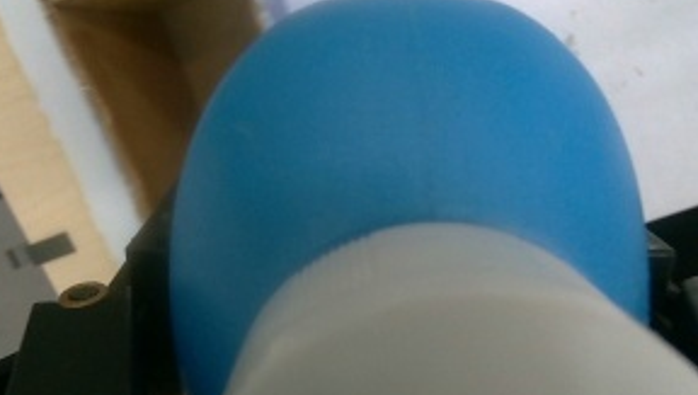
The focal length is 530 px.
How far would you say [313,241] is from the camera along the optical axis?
78mm

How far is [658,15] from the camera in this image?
40.0 cm

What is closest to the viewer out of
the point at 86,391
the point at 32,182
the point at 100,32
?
the point at 86,391

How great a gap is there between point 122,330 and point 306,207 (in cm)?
3.5

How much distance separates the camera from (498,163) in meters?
0.081

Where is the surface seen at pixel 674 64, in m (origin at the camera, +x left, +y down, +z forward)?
(-0.249, -0.102, 0.409)

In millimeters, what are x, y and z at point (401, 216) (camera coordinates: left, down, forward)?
(-7, 3, 77)

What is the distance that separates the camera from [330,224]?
0.256 feet

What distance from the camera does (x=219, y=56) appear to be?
1.306 ft

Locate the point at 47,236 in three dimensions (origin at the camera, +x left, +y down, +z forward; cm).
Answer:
(27.9, 3.6, 47.2)

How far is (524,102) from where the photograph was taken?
0.086 m

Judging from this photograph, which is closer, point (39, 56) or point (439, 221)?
point (439, 221)

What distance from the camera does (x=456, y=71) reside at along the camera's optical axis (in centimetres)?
8.5

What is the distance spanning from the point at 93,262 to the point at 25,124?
5.39 inches

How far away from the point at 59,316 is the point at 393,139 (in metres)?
0.060

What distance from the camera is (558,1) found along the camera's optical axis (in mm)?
397

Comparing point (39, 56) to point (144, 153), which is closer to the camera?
point (144, 153)

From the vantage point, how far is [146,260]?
9.9 centimetres

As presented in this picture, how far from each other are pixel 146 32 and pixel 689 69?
405 millimetres

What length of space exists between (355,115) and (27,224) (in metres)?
0.489

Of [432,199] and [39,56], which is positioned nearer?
[432,199]

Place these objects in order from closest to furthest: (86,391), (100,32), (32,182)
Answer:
(86,391) → (100,32) → (32,182)
